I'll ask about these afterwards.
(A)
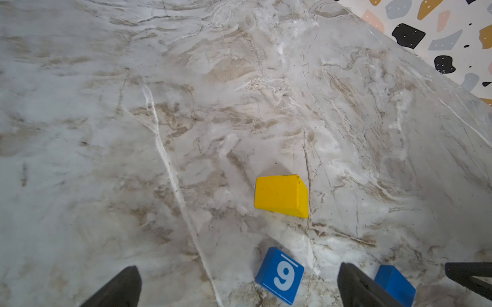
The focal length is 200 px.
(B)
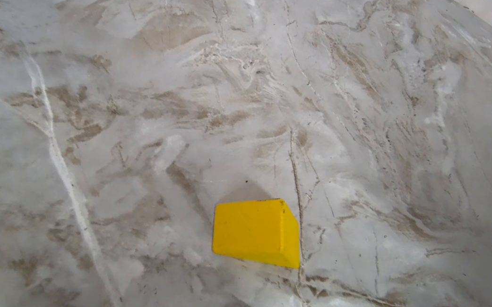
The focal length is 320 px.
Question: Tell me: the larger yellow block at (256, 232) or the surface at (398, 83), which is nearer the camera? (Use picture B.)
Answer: Closer: the larger yellow block at (256, 232)

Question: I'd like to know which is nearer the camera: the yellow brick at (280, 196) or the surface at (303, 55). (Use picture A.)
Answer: It's the yellow brick at (280, 196).

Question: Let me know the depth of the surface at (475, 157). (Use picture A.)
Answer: Close to 33.8 cm.

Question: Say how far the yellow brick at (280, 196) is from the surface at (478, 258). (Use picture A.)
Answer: 28.8 cm or so.

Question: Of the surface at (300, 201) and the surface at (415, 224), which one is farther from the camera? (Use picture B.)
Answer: I think the surface at (415, 224).

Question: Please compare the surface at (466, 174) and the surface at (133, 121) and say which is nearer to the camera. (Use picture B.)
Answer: The closer one is the surface at (133, 121).

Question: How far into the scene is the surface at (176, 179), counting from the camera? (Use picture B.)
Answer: I'd estimate 19.2 cm.

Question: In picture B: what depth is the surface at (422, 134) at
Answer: It's 31.4 cm away.

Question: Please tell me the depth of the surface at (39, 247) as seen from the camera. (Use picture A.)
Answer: About 13.1 cm from the camera.

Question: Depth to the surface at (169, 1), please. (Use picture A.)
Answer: That's 25.5 cm.

